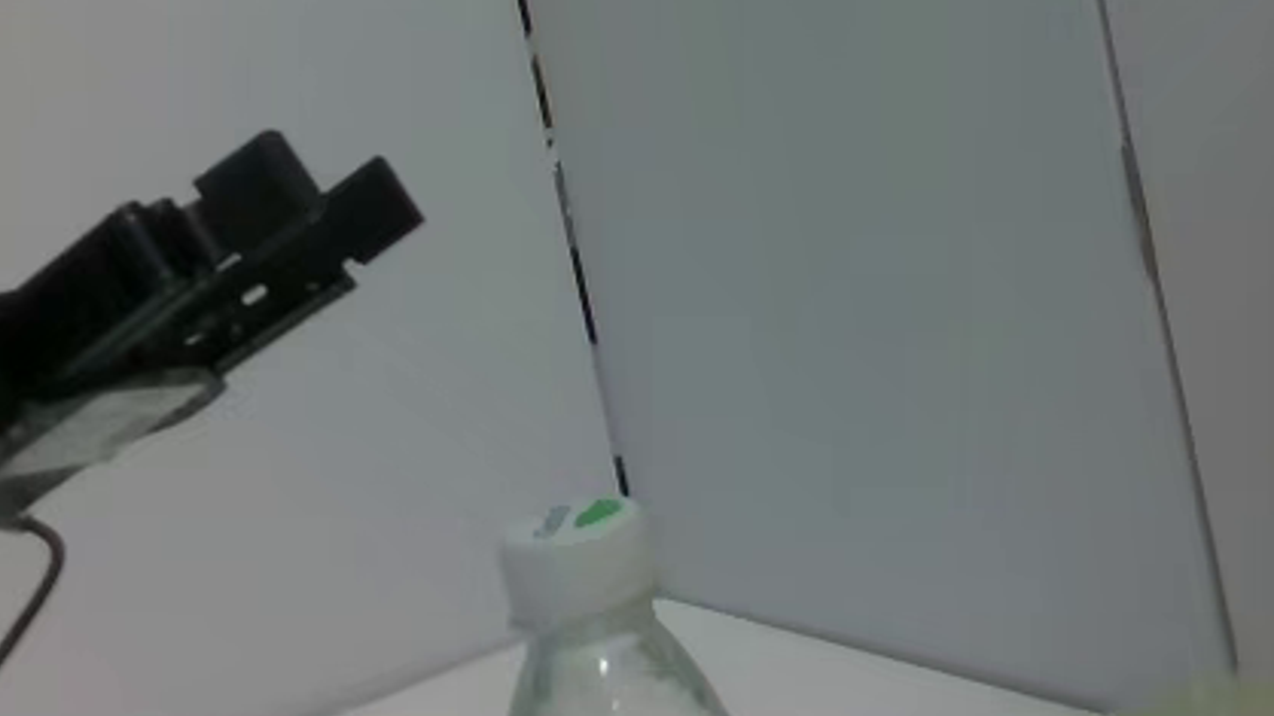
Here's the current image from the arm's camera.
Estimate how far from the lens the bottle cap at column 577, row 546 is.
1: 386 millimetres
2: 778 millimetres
1

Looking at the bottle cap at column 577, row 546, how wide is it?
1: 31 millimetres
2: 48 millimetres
1

